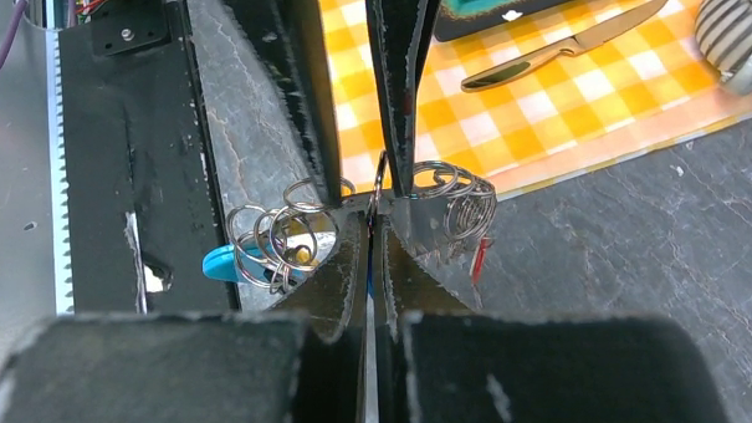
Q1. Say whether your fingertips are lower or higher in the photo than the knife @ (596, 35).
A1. lower

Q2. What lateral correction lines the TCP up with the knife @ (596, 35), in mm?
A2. right: 194 millimetres

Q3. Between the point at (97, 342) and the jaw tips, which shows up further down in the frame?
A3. the point at (97, 342)

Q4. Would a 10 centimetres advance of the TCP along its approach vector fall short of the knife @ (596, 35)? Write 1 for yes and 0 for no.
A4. 1

